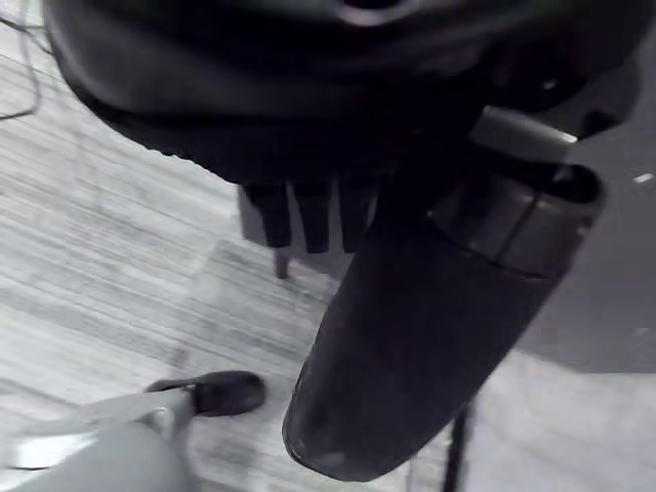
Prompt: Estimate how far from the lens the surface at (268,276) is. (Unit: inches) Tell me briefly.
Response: Estimated at 24.8 inches.

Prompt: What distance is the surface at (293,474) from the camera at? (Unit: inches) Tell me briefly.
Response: Roughly 22.6 inches from the viewpoint.

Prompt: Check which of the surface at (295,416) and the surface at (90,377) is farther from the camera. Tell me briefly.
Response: The surface at (90,377) lies farther out.

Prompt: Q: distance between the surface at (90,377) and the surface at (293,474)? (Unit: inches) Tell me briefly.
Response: My estimate is 15.3 inches.

